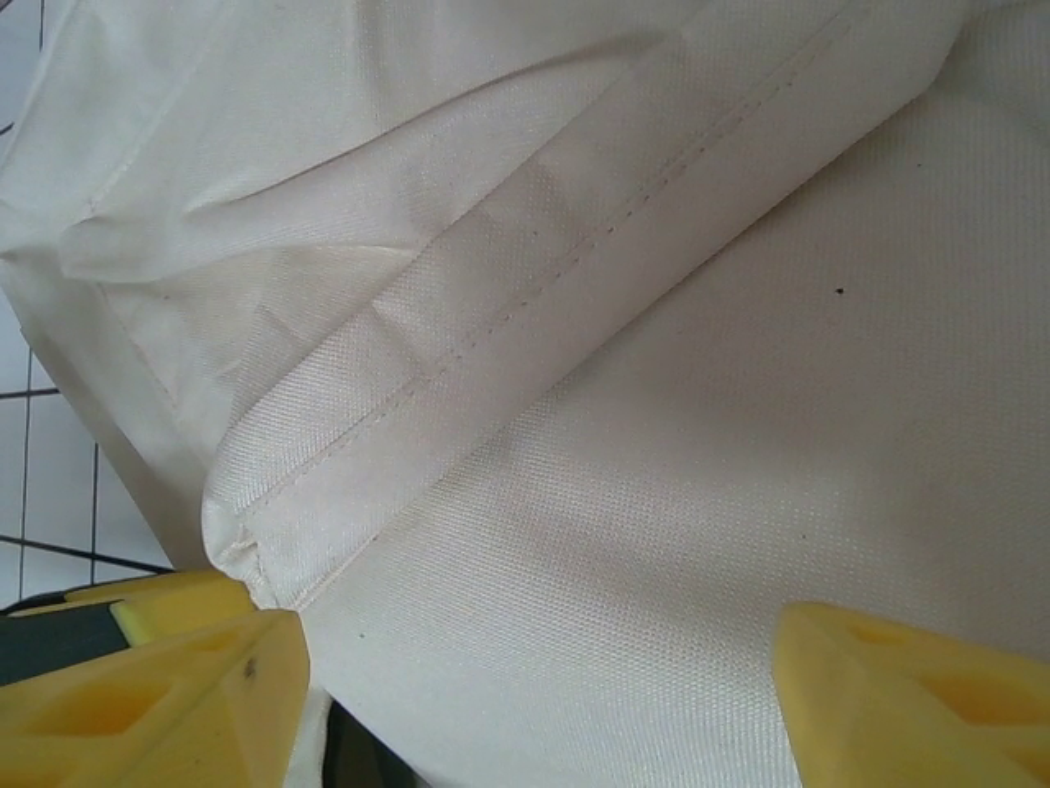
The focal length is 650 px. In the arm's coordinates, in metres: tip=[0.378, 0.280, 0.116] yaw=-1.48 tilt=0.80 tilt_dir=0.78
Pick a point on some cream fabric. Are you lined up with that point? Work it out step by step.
Cream fabric: at (355, 270)
Spot straight below the gripper: (657, 593)
Offset right in the picture ≈ -0.074 m
Offset up in the picture ≈ 0.078 m
Picture right, in the arm's axes = (cos(yaw), sin(yaw)) = (cos(-1.48), sin(-1.48)) = (0.091, -0.996)
Picture up, in the arm's axes = (-sin(yaw), cos(yaw)) = (0.996, 0.091)
Move = offset right × picture right + offset up × picture up = -0.074 × (0.091, -0.996) + 0.078 × (0.996, 0.091) = (0.071, 0.081) m
Target = tip + move = (0.378, 0.280) + (0.071, 0.081) = (0.449, 0.361) m
Distance to move = √(0.071² + 0.081²) = 0.108 m
Lined up (within 0.02 m)? 0.108 ≥ 0.02, so no
